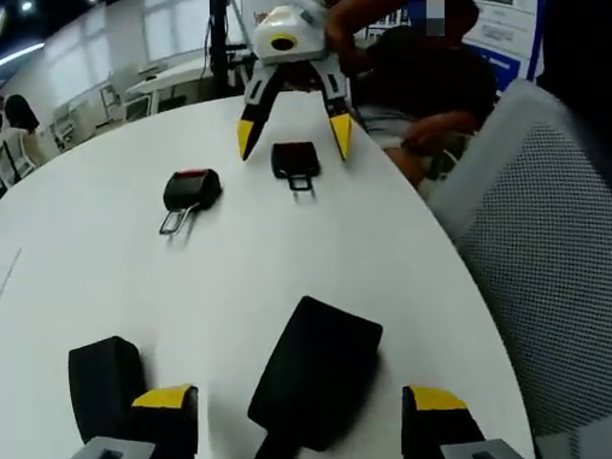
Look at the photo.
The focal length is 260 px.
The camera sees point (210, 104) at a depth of 0.520 m.
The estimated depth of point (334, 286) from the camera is 0.169 m.
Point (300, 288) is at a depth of 0.167 m.
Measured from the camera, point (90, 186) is 0.282 m away.
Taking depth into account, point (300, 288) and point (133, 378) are 0.122 m apart.
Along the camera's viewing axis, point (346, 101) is 0.255 m out.
